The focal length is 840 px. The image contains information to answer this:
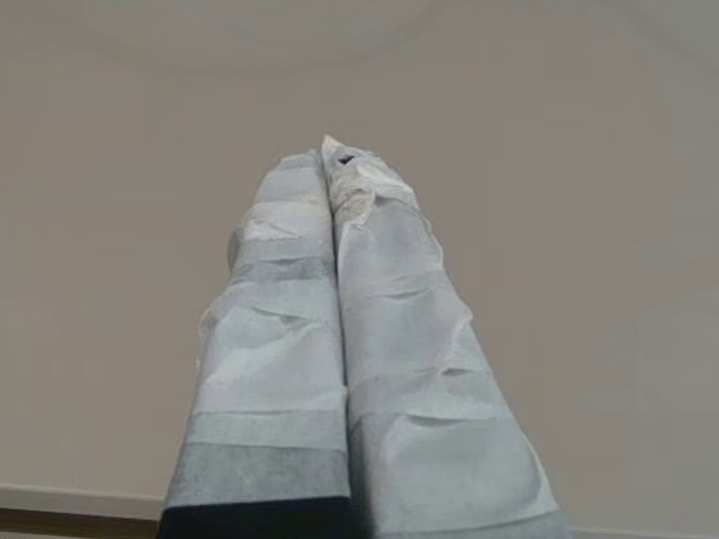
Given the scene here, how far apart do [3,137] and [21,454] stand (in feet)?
0.413

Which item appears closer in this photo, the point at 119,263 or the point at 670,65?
the point at 119,263

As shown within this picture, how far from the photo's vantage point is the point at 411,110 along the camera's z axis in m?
0.334

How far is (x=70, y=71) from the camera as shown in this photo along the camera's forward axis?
0.320 m

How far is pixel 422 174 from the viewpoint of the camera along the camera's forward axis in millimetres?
314

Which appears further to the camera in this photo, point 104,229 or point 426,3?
point 426,3

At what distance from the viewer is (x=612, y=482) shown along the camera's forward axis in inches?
10.11

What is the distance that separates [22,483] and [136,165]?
12.2 centimetres

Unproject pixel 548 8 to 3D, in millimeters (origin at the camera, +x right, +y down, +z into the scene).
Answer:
(85, -119, 384)

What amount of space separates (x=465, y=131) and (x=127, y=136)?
131 mm

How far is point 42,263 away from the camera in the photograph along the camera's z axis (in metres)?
0.269

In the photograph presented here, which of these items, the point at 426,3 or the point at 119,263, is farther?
the point at 426,3

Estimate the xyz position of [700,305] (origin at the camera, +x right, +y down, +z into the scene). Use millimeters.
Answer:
(114, 11, 299)

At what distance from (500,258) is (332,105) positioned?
3.58 inches

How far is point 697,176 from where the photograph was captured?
1.099ft

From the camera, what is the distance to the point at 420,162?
0.319 m

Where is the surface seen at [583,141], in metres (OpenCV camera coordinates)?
(0.087, -0.051, 0.338)

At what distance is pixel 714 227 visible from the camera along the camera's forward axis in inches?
12.63

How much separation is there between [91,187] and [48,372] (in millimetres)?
74

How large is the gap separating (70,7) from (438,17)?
0.161 meters

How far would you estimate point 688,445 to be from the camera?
0.268 meters
